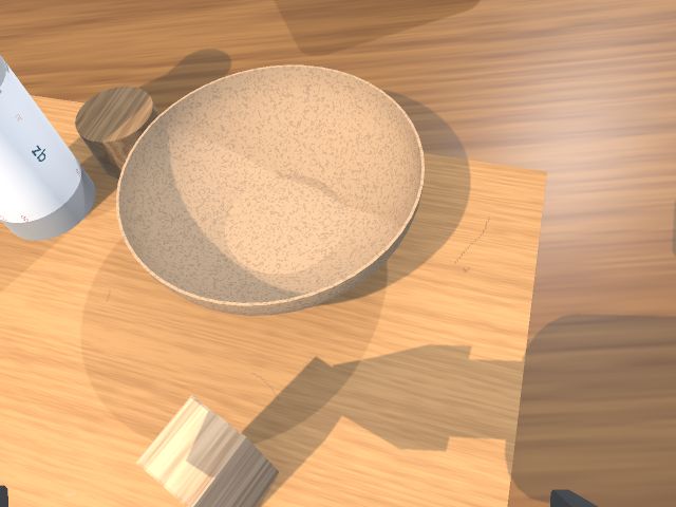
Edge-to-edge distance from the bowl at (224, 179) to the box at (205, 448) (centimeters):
4
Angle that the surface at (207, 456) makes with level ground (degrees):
0
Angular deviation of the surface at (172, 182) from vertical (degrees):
45
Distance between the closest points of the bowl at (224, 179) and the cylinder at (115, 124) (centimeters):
2
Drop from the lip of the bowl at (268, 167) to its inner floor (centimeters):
4
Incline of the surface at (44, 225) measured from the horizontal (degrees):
90
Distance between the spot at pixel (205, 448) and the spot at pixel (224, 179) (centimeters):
15
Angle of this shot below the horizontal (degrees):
57
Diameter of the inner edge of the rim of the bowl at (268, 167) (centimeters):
12
